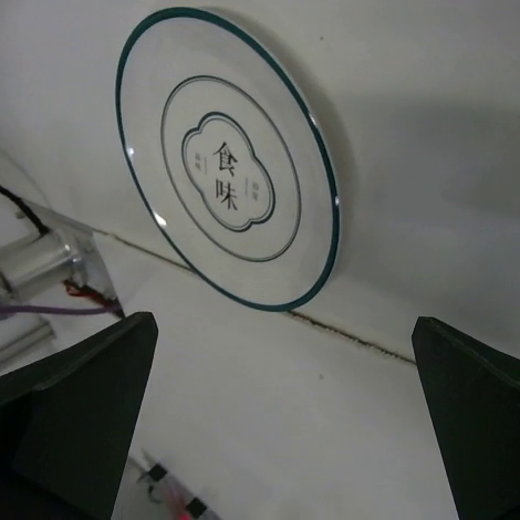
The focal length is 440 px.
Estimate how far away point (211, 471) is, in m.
0.590
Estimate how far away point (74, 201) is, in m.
0.451
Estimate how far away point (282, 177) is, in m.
0.236
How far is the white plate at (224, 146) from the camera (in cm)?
24.9
